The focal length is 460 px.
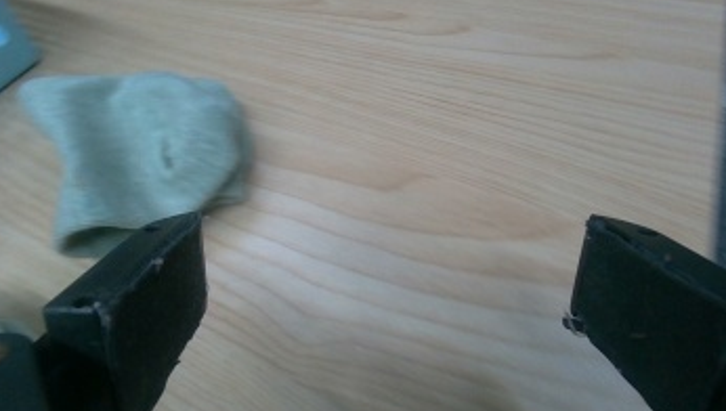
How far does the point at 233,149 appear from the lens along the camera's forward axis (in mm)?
158

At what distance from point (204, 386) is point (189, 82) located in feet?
0.35

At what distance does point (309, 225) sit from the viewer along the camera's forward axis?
159 mm

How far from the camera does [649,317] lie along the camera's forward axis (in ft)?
0.25

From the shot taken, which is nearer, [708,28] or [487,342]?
[487,342]

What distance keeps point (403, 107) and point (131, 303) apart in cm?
14.9

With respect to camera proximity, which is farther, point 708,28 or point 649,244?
point 708,28

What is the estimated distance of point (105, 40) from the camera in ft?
0.79

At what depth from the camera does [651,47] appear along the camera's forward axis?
0.21 meters

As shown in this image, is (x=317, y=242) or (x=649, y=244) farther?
(x=317, y=242)

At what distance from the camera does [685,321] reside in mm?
69

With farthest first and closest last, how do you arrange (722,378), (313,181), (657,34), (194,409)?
1. (657,34)
2. (313,181)
3. (194,409)
4. (722,378)

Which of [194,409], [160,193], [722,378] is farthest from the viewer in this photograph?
[160,193]

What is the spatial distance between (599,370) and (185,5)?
0.867 feet

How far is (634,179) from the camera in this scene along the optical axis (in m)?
0.17

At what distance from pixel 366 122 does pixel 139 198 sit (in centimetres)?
9.2

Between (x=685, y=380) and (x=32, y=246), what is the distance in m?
0.19

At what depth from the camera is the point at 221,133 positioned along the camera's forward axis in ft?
0.51

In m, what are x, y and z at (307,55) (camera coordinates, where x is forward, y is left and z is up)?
(0.221, 0.027, 0.072)

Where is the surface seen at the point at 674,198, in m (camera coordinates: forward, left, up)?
(0.160, -0.106, 0.002)

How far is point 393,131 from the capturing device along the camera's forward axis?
0.19 m

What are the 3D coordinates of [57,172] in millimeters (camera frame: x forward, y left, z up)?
(181, 125, 13)

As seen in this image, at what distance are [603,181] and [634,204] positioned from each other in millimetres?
13
